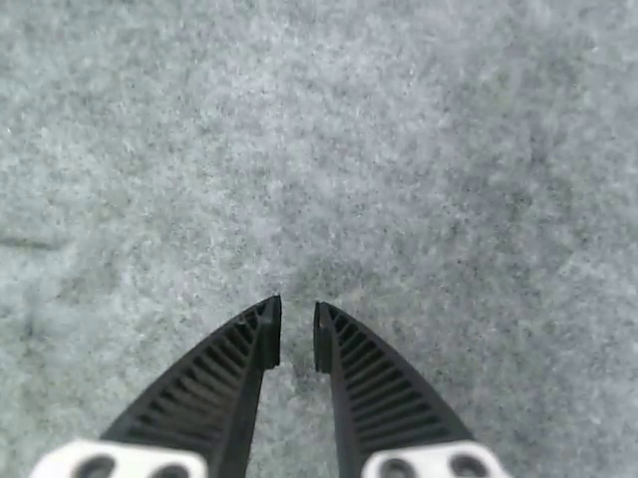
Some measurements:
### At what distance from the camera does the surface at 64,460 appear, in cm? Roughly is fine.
7

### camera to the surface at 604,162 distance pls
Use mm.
156

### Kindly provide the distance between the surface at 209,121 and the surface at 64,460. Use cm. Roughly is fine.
11

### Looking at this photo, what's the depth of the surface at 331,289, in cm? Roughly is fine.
15

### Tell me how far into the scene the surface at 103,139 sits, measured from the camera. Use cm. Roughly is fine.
15

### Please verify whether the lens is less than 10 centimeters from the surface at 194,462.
yep

